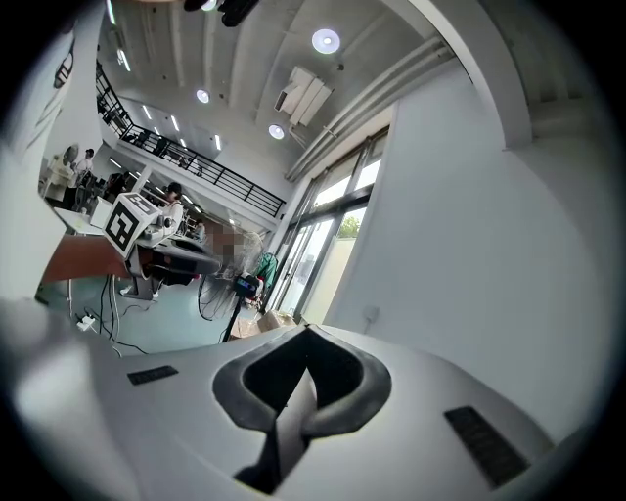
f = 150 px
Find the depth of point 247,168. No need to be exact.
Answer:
I'd say 4.8 metres.
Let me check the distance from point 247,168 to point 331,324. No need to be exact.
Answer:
Looks like 5.8 metres.
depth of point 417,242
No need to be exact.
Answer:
I'd say 0.8 metres.
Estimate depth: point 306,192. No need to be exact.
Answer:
I'd say 4.9 metres.
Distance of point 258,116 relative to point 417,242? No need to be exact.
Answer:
The distance is about 6.0 metres.
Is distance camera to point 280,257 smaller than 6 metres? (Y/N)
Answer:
Y.
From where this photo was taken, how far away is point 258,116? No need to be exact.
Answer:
It's 3.9 metres away.
